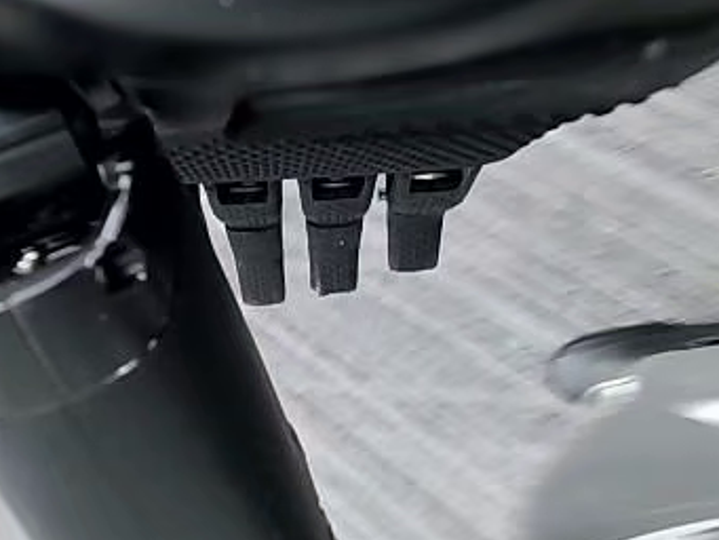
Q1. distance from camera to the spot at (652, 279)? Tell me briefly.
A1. The distance from the camera to the spot at (652, 279) is 23.2 inches.

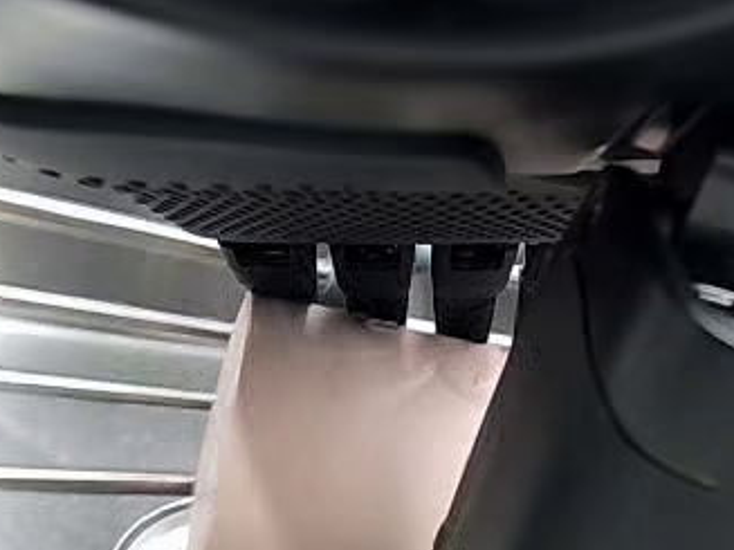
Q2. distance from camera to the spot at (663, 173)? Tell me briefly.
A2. The distance from the camera to the spot at (663, 173) is 2.6 inches.

